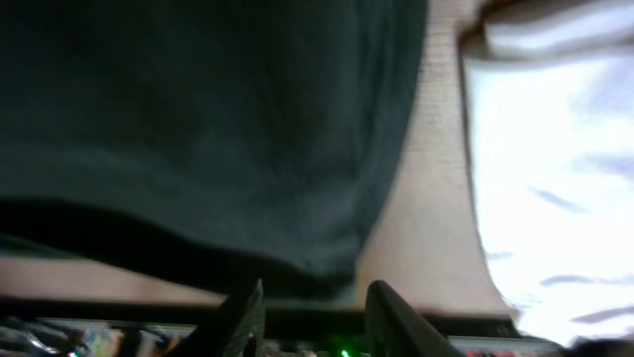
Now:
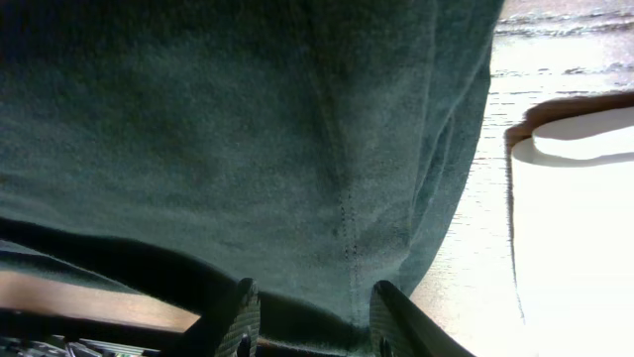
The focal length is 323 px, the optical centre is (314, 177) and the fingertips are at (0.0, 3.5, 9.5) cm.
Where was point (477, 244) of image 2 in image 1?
[434, 174]
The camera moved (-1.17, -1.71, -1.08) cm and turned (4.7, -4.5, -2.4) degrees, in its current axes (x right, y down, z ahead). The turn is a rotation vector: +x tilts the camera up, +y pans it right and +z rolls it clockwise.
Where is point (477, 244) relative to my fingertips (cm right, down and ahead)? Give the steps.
Match in image 1: (434, 174)
Lens distortion: small
With the camera's turn undone = (434, 174) rotated by (-4.7, 4.5, 2.4) degrees = (464, 207)
Disparity in y = 207 − 244 = -37 px
Pixels from centre = 207 − 177 = 30 px
Depth = (focal length × move down − pixels from centre × move ahead) / disparity = (323 × (-1.71) − 30 × (-1.08)) / (-37) = (-552.33 − (-32.4)) / (-37) = -519.93 / (-37) = 14.1 cm
Right of the camera = (x − centre x) × depth / focal length = (477 − 314) × 14.1 / 323 = 7.1 cm
Down from the camera = (y − centre y) × depth / focal length = (244 − 177) × 14.1 / 323 = 2.9 cm
From the fingertips = (right, down, depth) − fingertips = (7.1, 2.9, 14.1) − (0.0, 3.5, 9.5) = (7.1, -0.6, 4.6) cm
Is that point where the fingertips would close? no
